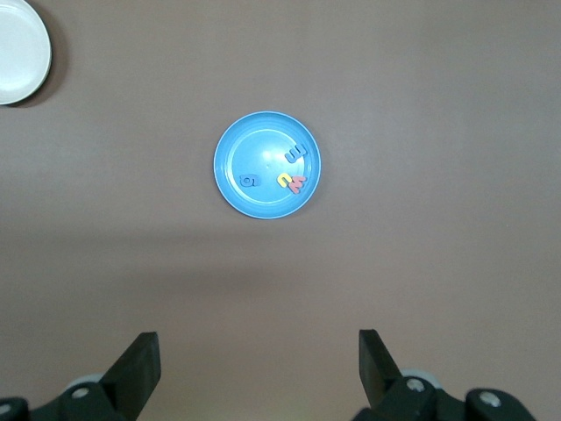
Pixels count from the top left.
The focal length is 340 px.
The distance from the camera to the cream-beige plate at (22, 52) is 61.4 cm.
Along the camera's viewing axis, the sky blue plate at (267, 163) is 64.4 cm out.
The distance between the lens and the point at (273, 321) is 67.7 cm.
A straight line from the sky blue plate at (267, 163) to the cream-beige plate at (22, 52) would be 49.1 cm long.
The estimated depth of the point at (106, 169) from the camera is 64.7 cm.
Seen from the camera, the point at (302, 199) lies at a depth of 63.7 cm.
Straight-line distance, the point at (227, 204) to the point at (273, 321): 24.9 cm.
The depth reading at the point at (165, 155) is 64.6 cm.
